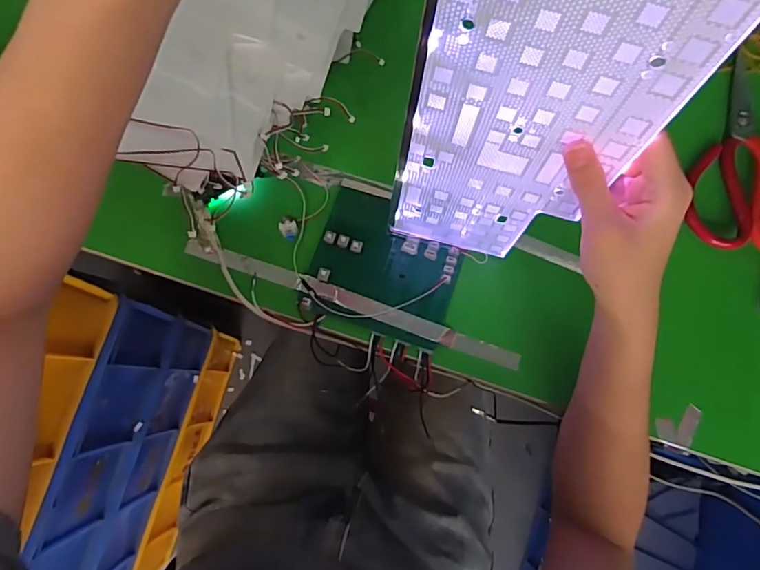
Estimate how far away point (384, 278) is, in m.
0.402
